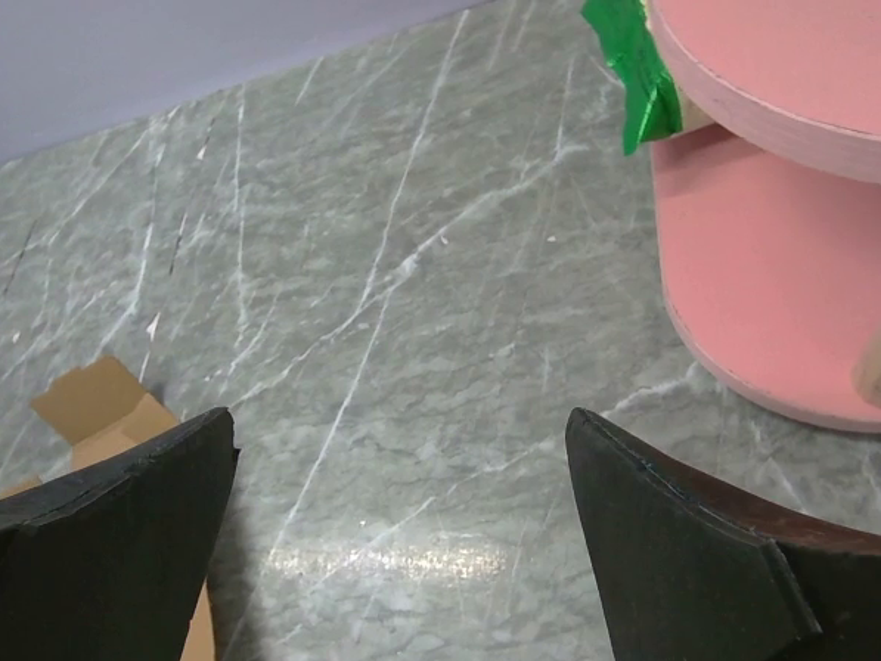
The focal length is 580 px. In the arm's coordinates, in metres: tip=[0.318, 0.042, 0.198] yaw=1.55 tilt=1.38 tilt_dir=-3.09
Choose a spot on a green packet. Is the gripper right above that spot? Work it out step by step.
Green packet: pixel (660, 111)
Going straight down, the gripper lands at: (547, 545)
Gap right in the image ≈ 0.094 m
Gap up in the image ≈ 0.197 m
Image right, in the arm's axes = (cos(yaw), sin(yaw)) = (cos(1.55), sin(1.55)) = (0.021, 1.000)
Image up, in the arm's axes = (-sin(yaw), cos(yaw)) = (-1.000, 0.021)
Move = gap right × image right + gap up × image up = 0.094 × (0.021, 1.000) + 0.197 × (-1.000, 0.021) = (-0.195, 0.098) m
Target = tip + move = (0.318, 0.042) + (-0.195, 0.098) = (0.123, 0.140) m
Length of the move = √((-0.195)² + 0.098²) = 0.218 m
Lined up (within 0.02 m)? 0.218 ≥ 0.02, so no
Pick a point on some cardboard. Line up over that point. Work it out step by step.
Cardboard: pixel (99, 406)
Going straight down, the gripper lands at: (547, 545)
Gap right in the image ≈ -0.325 m
Gap up in the image ≈ 0.115 m
Image right, in the arm's axes = (cos(yaw), sin(yaw)) = (cos(1.55), sin(1.55)) = (0.021, 1.000)
Image up, in the arm's axes = (-sin(yaw), cos(yaw)) = (-1.000, 0.021)
Move = gap right × image right + gap up × image up = -0.325 × (0.021, 1.000) + 0.115 × (-1.000, 0.021) = (-0.122, -0.323) m
Target = tip + move = (0.318, 0.042) + (-0.122, -0.323) = (0.196, -0.281) m
Length of the move = √((-0.122)² + (-0.323)²) = 0.345 m
Lined up before the move (within 0.02 m)? 0.345 ≥ 0.02, so no
